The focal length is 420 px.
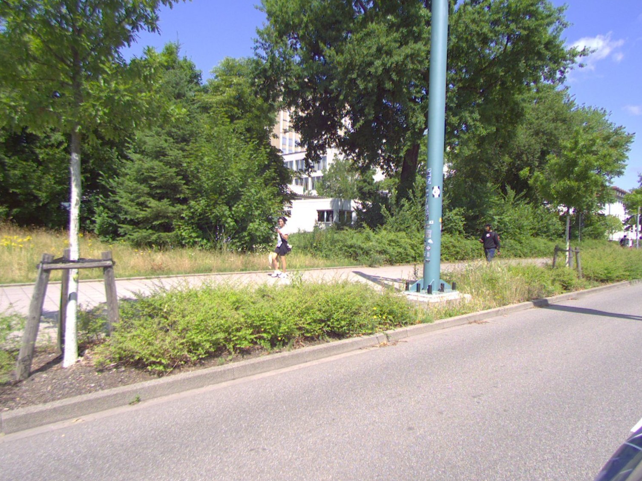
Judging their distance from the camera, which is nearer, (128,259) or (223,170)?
(128,259)

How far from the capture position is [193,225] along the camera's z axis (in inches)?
592

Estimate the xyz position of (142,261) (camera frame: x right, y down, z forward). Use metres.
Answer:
(-4.78, 0.55, 11.04)

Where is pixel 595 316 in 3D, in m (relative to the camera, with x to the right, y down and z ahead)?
(5.23, 1.39, 8.41)

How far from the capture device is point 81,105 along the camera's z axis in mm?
3777

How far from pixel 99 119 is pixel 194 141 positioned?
12545mm

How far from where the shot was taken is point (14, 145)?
1892cm

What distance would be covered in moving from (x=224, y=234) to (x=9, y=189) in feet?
38.0

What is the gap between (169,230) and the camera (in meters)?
15.7

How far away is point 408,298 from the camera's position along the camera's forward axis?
24.7 feet

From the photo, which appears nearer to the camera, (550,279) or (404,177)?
(550,279)

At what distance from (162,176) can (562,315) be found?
41.5ft

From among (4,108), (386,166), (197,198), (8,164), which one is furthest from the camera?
(386,166)

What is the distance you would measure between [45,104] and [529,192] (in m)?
32.8

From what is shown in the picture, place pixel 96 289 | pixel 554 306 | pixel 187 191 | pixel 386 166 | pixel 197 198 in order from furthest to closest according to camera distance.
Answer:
1. pixel 386 166
2. pixel 187 191
3. pixel 197 198
4. pixel 554 306
5. pixel 96 289

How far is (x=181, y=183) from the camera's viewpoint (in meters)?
15.3

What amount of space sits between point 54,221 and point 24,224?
192cm

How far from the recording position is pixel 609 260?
14.5 meters

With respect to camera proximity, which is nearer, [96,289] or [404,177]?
[96,289]

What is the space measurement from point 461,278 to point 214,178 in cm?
1002

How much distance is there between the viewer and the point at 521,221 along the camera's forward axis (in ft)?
83.7

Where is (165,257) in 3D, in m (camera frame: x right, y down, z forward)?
(-4.45, 0.48, 11.88)

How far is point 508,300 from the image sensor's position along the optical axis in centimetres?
902
